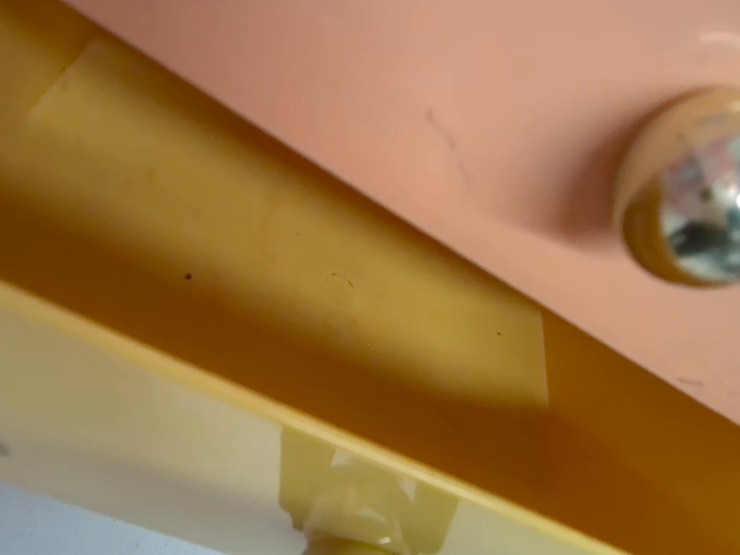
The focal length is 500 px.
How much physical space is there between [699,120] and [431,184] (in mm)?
30

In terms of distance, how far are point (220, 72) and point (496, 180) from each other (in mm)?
36

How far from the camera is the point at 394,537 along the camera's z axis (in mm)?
87

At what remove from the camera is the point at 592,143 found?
2.44 inches

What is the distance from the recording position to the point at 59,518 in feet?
0.58

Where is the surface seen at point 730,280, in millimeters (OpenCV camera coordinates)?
(40, 1, 57)

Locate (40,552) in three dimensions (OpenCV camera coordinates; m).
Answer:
(-0.121, 0.095, 0.170)

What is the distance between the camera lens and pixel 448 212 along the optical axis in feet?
0.23

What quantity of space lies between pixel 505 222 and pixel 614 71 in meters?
0.02

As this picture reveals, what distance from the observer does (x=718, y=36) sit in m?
0.06

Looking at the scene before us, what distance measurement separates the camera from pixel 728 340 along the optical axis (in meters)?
0.09

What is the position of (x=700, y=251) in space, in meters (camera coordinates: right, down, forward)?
(0.035, -0.002, 0.055)

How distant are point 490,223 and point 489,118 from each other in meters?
0.01

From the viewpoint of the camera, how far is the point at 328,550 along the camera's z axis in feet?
0.28

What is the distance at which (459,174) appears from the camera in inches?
2.62

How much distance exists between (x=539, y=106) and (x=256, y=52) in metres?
0.03

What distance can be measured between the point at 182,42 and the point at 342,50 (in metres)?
0.02

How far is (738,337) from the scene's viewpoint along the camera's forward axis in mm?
88
